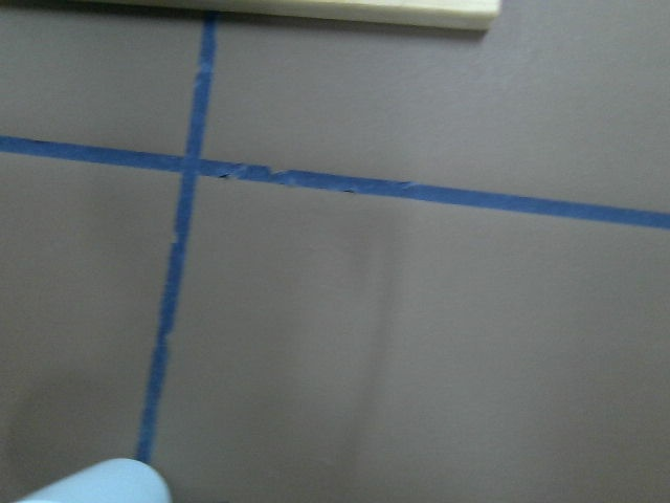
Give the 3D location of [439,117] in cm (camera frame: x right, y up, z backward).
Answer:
(6.3, 8.1, -29.8)

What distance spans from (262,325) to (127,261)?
90mm

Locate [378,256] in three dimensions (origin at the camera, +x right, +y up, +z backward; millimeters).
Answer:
(25, -4, -293)

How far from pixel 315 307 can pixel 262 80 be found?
0.470ft

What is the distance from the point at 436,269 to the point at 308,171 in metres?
0.098

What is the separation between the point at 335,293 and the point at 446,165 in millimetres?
104

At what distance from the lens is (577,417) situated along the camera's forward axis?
0.943 ft

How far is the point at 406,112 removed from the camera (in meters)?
0.298

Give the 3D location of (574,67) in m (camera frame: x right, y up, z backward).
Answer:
(0.148, 0.113, -0.300)

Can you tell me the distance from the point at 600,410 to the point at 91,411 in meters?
0.302

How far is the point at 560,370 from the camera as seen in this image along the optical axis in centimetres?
28.9

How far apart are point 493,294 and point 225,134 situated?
0.622 feet

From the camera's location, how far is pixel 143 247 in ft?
0.956

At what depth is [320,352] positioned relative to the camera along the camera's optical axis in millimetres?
289

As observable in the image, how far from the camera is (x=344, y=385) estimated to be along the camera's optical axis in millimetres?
288

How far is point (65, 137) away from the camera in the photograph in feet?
0.969

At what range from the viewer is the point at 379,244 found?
29.3 cm

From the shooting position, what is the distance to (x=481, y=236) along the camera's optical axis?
294 mm
